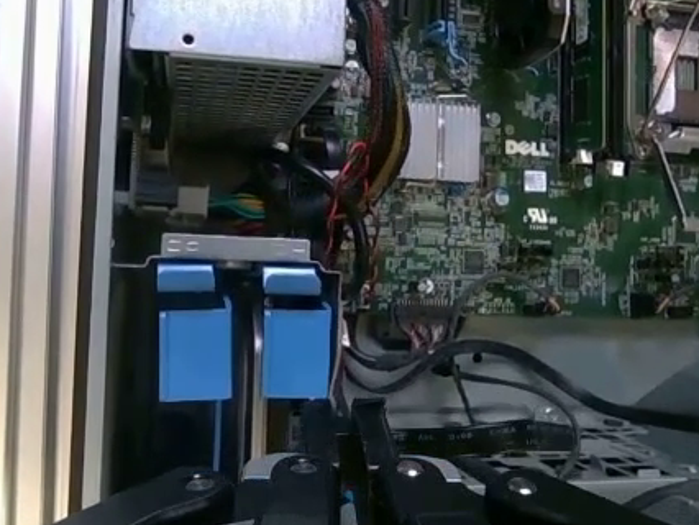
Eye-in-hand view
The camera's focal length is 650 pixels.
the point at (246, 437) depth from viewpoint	20 cm
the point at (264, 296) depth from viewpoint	20 cm
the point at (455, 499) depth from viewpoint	10 cm
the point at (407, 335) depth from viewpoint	34 cm
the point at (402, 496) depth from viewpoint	10 cm
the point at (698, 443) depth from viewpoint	31 cm
